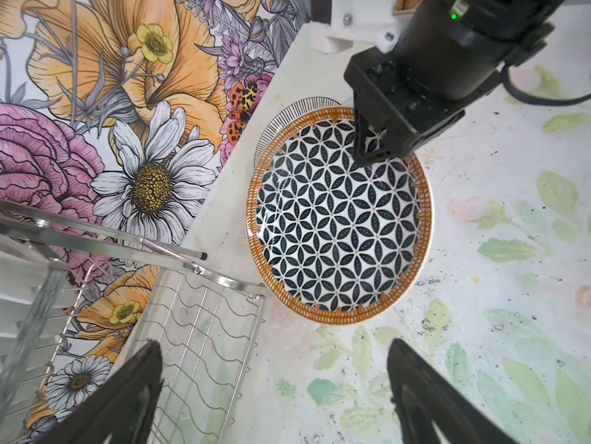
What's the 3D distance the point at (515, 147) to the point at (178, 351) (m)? 0.655
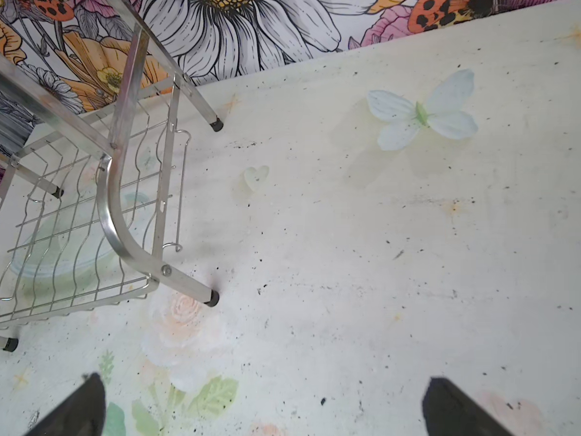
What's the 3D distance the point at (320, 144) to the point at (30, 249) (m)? 0.473
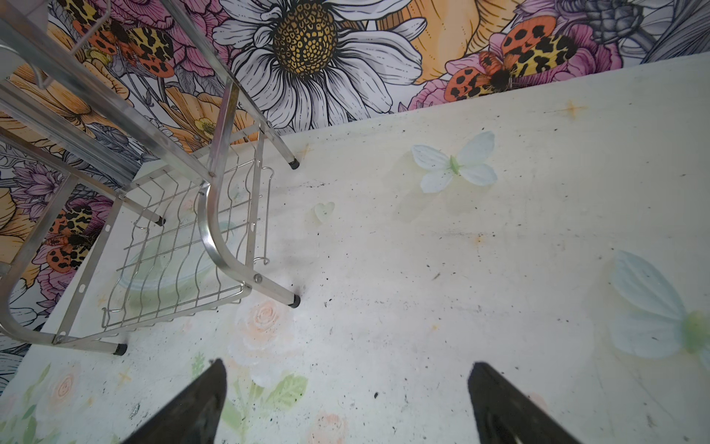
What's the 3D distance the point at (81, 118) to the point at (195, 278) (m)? 0.488
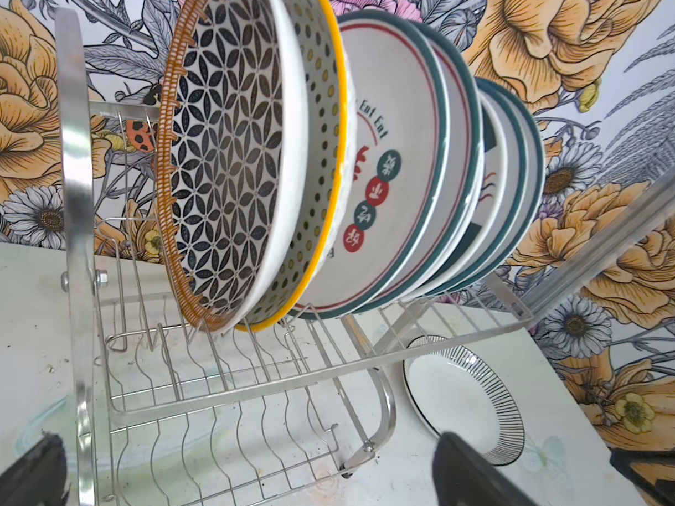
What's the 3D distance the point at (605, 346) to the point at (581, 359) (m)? 0.052
